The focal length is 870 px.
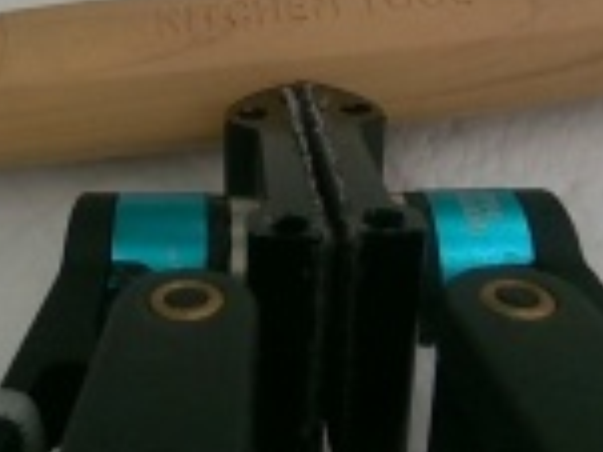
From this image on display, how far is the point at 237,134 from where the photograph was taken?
0.09m

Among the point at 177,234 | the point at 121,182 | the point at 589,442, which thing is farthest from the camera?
the point at 121,182

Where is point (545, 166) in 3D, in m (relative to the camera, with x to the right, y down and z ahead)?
(0.030, -0.008, 0.112)

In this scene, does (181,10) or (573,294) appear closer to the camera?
(573,294)

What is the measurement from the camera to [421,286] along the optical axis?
0.07m

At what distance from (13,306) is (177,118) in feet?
0.11

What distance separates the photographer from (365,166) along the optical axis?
0.268 feet

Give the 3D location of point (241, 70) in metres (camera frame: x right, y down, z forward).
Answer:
(-0.007, -0.017, 0.093)

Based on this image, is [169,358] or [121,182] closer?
[169,358]

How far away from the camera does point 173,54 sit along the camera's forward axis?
0.305 feet

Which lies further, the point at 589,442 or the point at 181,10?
the point at 181,10

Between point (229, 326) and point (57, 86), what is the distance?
0.172ft

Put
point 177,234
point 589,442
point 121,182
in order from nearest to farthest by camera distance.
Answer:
point 589,442
point 177,234
point 121,182

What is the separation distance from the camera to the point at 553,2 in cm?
11.0

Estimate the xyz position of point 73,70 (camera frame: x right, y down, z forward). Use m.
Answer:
(-0.028, -0.019, 0.105)

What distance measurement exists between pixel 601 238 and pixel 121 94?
0.06m

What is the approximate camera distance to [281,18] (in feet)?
0.31

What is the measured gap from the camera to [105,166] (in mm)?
105

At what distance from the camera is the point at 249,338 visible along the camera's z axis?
2.56 inches

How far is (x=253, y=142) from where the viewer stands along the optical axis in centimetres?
8.8

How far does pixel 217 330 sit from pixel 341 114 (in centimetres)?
3.3

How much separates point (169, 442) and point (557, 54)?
0.08 meters
